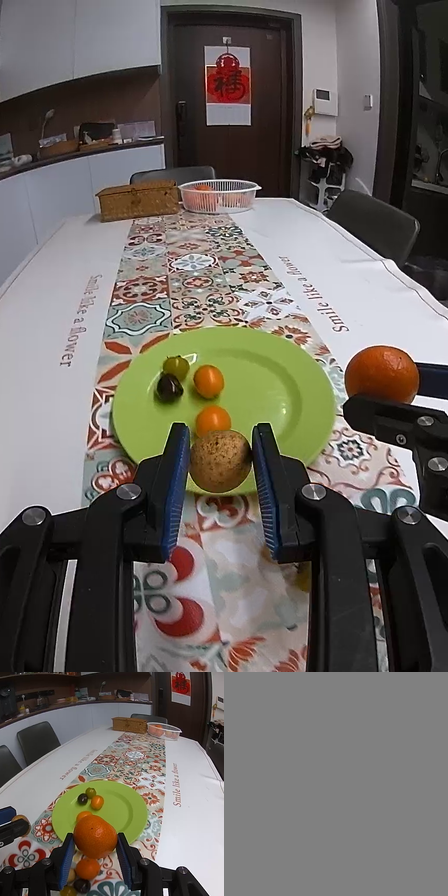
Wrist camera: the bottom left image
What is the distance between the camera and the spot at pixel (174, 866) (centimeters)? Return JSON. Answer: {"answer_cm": 20.0}
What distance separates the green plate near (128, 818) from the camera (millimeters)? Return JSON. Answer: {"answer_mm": 294}
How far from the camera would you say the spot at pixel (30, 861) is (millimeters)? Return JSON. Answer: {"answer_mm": 200}
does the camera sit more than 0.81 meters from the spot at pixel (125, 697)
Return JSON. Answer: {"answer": true}
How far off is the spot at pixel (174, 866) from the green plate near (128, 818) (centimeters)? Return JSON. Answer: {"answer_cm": 15.0}
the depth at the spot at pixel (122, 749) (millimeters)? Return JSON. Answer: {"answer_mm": 653}
